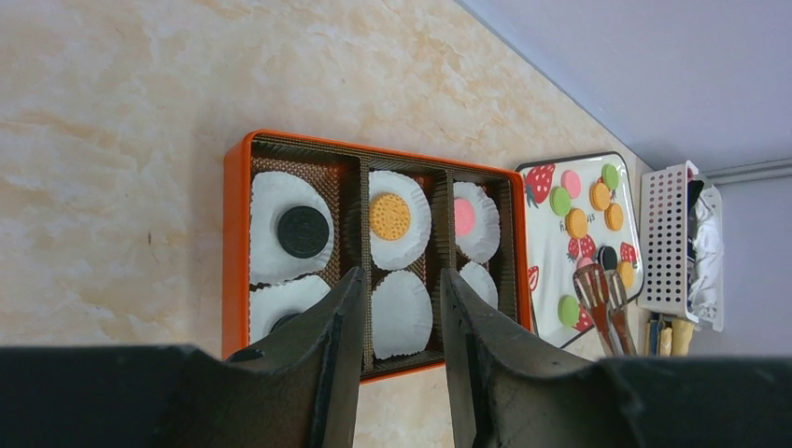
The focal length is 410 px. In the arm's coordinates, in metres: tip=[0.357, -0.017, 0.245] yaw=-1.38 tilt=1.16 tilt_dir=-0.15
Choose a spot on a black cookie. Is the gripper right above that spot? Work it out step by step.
Black cookie: pixel (304, 231)
Going straight down, the gripper lands at: (234, 285)
Offset right in the image ≈ 0.052 m
Offset up in the image ≈ 0.048 m
Image right, in the arm's axes = (cos(yaw), sin(yaw)) = (cos(-1.38), sin(-1.38)) = (0.190, -0.982)
Image up, in the arm's axes = (-sin(yaw), cos(yaw)) = (0.982, 0.190)
Move = offset right × image right + offset up × image up = 0.052 × (0.190, -0.982) + 0.048 × (0.982, 0.190) = (0.057, -0.042) m
Target = tip + move = (0.357, -0.017) + (0.057, -0.042) = (0.414, -0.059) m
Distance to move = √(0.057² + (-0.042)²) = 0.071 m
Lined up (within 0.02 m)? 0.071 ≥ 0.02, so no
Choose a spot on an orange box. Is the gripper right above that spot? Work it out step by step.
Orange box: pixel (271, 149)
Going straight down, the gripper lands at: (234, 285)
Offset right in the image ≈ 0.013 m
Offset up in the image ≈ 0.109 m
Image right, in the arm's axes = (cos(yaw), sin(yaw)) = (cos(-1.38), sin(-1.38)) = (0.190, -0.982)
Image up, in the arm's axes = (-sin(yaw), cos(yaw)) = (0.982, 0.190)
Move = offset right × image right + offset up × image up = 0.013 × (0.190, -0.982) + 0.109 × (0.982, 0.190) = (0.110, 0.008) m
Target = tip + move = (0.357, -0.017) + (0.110, 0.008) = (0.467, -0.009) m
Distance to move = √(0.110² + 0.008²) = 0.110 m
Lined up (within 0.02 m)? 0.110 ≥ 0.02, so no
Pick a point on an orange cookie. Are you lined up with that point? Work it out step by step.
Orange cookie: pixel (388, 214)
Going straight down, the gripper lands at: (234, 285)
Offset right in the image ≈ 0.141 m
Offset up in the image ≈ 0.074 m
Image right, in the arm's axes = (cos(yaw), sin(yaw)) = (cos(-1.38), sin(-1.38)) = (0.190, -0.982)
Image up, in the arm's axes = (-sin(yaw), cos(yaw)) = (0.982, 0.190)
Move = offset right × image right + offset up × image up = 0.141 × (0.190, -0.982) + 0.074 × (0.982, 0.190) = (0.099, -0.124) m
Target = tip + move = (0.357, -0.017) + (0.099, -0.124) = (0.456, -0.141) m
Distance to move = √(0.099² + (-0.124)²) = 0.159 m
Lined up (within 0.02 m)? 0.159 ≥ 0.02, so no
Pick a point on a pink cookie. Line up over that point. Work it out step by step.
Pink cookie: pixel (463, 207)
Going straight down, the gripper lands at: (234, 285)
Offset right in the image ≈ 0.247 m
Offset up in the image ≈ 0.095 m
Image right, in the arm's axes = (cos(yaw), sin(yaw)) = (cos(-1.38), sin(-1.38)) = (0.190, -0.982)
Image up, in the arm's axes = (-sin(yaw), cos(yaw)) = (0.982, 0.190)
Move = offset right × image right + offset up × image up = 0.247 × (0.190, -0.982) + 0.095 × (0.982, 0.190) = (0.140, -0.225) m
Target = tip + move = (0.357, -0.017) + (0.140, -0.225) = (0.497, -0.242) m
Distance to move = √(0.140² + (-0.225)²) = 0.265 m
Already lined up (within 0.02 m)? 0.265 ≥ 0.02, so no
